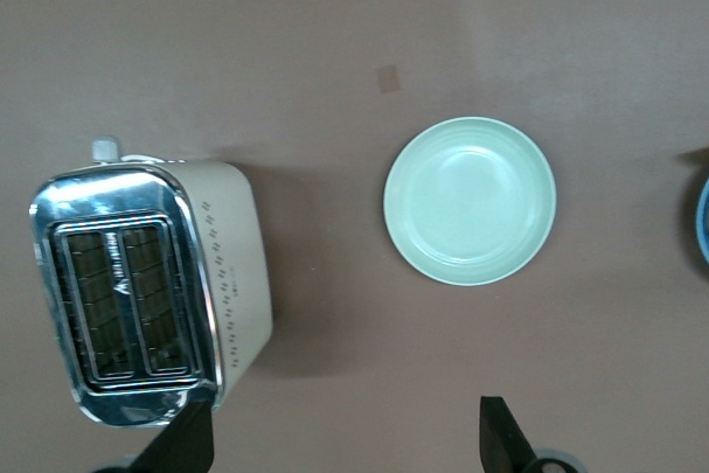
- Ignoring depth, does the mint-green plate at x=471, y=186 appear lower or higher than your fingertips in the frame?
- higher
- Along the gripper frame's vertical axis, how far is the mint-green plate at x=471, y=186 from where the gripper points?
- up: 9.0 centimetres
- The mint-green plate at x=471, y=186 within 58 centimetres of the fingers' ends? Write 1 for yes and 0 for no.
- 1
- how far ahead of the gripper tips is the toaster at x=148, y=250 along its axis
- ~25.0 centimetres
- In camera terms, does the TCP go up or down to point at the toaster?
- up
